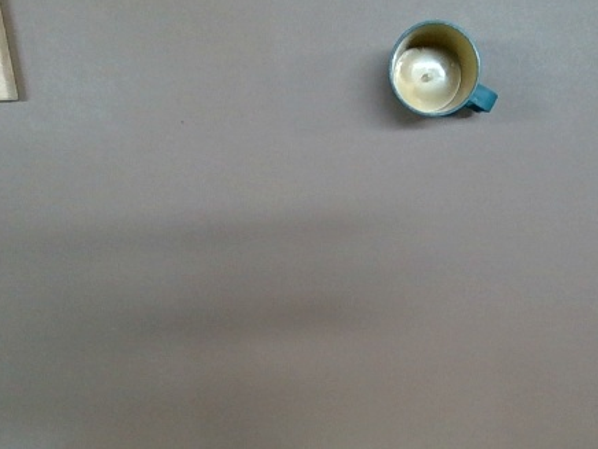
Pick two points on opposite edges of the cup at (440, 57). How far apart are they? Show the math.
Physical size ≈ 9.3 cm
Endpoints: (437, 21), (446, 114)
Apparent size = √((446 − 437)² + (114 − 21)²) = 93 px
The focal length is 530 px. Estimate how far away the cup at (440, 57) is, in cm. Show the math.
Distance = focal length × physical size ÷ apparent size = 530 × 9.3 ÷ 93 = 53.0 cm
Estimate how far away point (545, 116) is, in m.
0.570
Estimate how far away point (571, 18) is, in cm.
54.1
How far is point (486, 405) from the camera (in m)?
0.670
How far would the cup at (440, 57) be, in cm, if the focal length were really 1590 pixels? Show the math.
Distance = focal length × physical size ÷ apparent size = 1590 × 9.3 ÷ 93 = 159.0 cm
